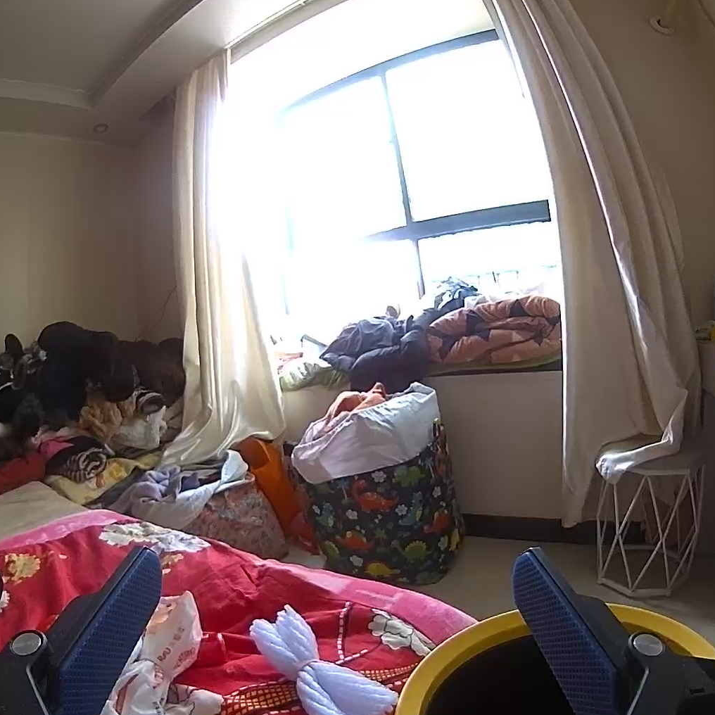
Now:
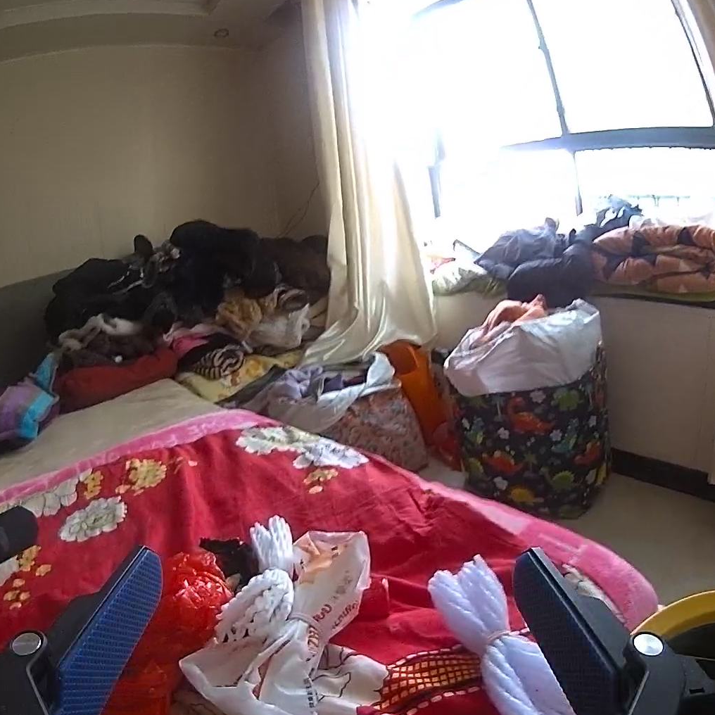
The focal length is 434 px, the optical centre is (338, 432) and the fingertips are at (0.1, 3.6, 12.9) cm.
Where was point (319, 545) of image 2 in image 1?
[159, 605]
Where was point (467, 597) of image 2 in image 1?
[281, 637]
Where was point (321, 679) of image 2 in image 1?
[172, 709]
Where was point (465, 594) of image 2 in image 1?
[279, 635]
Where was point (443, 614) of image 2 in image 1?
[266, 655]
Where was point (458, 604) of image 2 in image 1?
[274, 643]
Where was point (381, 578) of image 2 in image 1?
[216, 633]
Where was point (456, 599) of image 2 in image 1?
[272, 639]
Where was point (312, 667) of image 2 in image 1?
[161, 696]
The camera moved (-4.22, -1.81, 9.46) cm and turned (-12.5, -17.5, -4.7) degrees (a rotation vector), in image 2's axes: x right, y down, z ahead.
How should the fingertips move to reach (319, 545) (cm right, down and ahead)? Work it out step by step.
Same point in image 1: (159, 605)
Lens distortion: too large to triangulate
Depth: about 32.5 cm
Right of the camera: about -1.5 cm
Down from the camera: about 8.7 cm
From the fingertips = (right, down, depth) - fingertips = (-1.5, 8.7, 32.5) - (0.1, 3.6, 12.9) = (-1.6, 5.1, 19.6) cm
Is that point where the fingertips would close? no
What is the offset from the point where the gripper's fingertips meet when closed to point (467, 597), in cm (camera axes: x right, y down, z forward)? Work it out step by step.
Same point in image 1: (281, 637)
Lens distortion: too large to triangulate
Depth: about 28.6 cm
Right of the camera: about 9.3 cm
Down from the camera: about 11.9 cm
From the fingertips = (right, down, depth) - fingertips = (9.3, 11.9, 28.6) - (0.1, 3.6, 12.9) = (9.2, 8.3, 15.7) cm
Is that point where the fingertips would close? no
